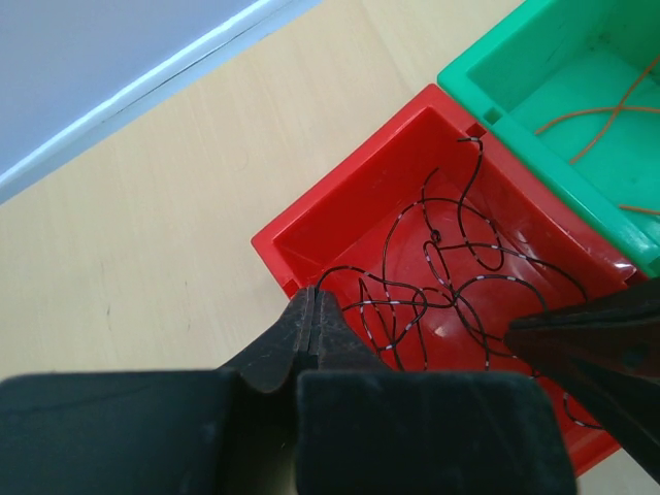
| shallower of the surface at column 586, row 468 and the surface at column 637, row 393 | the surface at column 637, row 393 |
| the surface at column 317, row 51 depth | 12 inches |
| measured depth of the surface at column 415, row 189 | 10 inches |
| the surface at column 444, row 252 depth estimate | 10 inches |
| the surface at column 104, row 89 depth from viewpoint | 14 inches |
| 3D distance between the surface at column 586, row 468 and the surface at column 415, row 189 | 7 inches |
